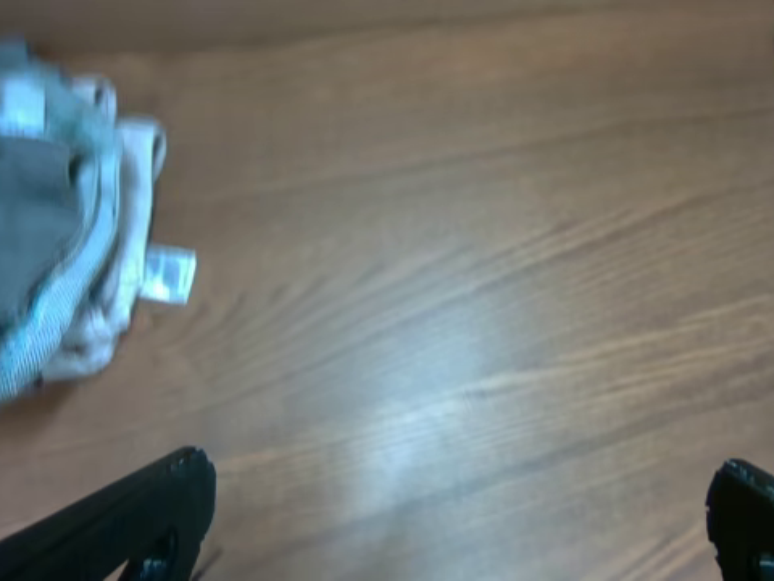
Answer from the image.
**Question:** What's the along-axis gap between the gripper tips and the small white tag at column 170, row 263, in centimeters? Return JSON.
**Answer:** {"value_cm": 31.0}

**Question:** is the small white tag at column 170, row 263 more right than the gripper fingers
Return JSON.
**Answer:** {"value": false}

